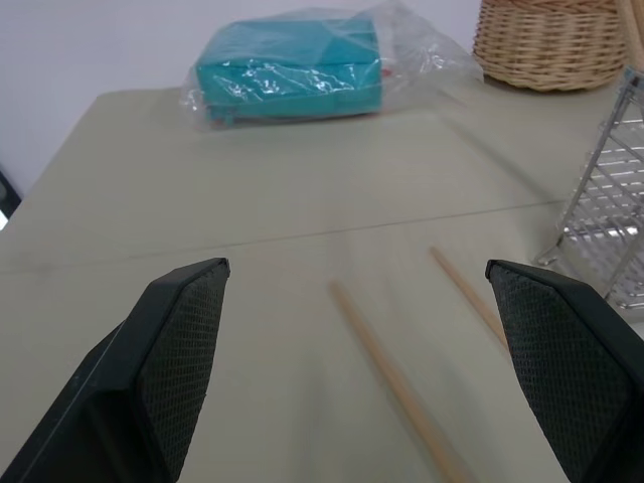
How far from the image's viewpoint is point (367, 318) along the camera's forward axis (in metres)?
0.246

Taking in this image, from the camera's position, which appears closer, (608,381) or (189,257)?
(608,381)

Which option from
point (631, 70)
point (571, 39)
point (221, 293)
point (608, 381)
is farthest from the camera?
point (571, 39)

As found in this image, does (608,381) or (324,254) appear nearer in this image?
(608,381)

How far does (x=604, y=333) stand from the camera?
6.3 cm

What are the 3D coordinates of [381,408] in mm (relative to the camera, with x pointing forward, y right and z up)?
(200, 31, -83)

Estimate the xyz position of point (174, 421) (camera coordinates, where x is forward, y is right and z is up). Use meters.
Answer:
(0.068, -0.025, -0.030)

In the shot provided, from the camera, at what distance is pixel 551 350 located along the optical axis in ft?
0.245

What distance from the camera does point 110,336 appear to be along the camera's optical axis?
6.5 centimetres

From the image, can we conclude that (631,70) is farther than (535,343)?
Yes

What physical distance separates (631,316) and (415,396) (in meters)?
0.155

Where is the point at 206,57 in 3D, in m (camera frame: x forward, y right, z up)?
(0.464, -0.132, 0.218)

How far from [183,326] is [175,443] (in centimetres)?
2.0

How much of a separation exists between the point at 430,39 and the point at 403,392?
0.487 meters

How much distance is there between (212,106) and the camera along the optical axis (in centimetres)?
48.1

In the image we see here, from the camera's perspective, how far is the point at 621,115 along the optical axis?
0.204 metres

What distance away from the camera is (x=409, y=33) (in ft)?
1.735

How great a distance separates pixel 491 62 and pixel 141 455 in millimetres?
592

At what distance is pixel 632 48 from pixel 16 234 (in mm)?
466

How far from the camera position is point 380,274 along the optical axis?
27.7cm

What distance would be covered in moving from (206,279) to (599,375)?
75 millimetres

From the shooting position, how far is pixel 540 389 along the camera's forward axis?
7.9 cm

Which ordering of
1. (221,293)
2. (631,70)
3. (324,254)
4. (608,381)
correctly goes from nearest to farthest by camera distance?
(608,381) < (221,293) < (631,70) < (324,254)
